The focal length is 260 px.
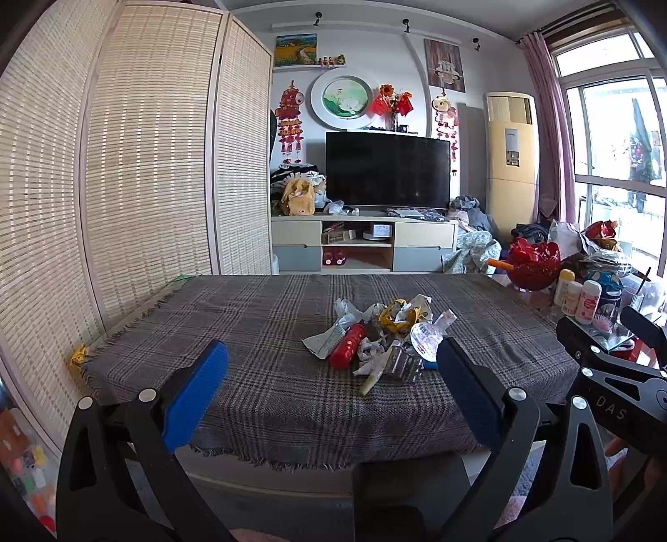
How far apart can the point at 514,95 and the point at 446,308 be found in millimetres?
2115

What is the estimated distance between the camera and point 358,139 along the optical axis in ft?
6.172

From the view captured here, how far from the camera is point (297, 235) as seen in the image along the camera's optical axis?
171.5 centimetres

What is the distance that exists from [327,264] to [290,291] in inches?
47.72

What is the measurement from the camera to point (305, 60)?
175.5 cm

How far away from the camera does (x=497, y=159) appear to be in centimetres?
166.2

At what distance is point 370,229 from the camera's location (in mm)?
1806

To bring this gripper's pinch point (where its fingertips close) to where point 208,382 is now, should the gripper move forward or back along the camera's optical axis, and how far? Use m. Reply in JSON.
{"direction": "back", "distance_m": 0.042}

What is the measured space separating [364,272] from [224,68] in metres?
1.490

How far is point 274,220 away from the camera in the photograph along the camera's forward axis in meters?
1.683

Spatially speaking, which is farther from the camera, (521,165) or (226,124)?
(521,165)

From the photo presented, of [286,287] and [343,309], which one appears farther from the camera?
[286,287]

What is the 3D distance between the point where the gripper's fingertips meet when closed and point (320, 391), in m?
0.222

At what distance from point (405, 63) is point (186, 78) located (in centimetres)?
207.4

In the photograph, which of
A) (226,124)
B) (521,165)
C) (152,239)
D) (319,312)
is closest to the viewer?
(319,312)

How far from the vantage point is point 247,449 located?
29.1 centimetres

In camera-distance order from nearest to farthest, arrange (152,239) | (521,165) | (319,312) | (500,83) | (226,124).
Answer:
(319,312), (152,239), (226,124), (521,165), (500,83)

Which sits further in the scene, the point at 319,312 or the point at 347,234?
the point at 347,234

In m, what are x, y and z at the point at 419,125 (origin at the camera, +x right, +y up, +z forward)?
(0.757, 1.269, 1.936)

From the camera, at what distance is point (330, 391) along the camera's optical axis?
1.024 feet

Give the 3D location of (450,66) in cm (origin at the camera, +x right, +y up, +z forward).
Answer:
(111.9, 195.5, 171.1)

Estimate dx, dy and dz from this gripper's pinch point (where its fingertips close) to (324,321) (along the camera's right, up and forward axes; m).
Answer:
(-0.018, -0.068, 0.367)

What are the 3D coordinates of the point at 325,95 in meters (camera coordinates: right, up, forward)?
(-0.073, 1.510, 1.874)

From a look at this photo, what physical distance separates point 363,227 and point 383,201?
0.356 metres

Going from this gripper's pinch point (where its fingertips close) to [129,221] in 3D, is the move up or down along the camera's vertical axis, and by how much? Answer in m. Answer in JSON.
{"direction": "up", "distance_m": 0.177}

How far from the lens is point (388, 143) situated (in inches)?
74.40

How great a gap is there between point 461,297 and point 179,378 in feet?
2.113
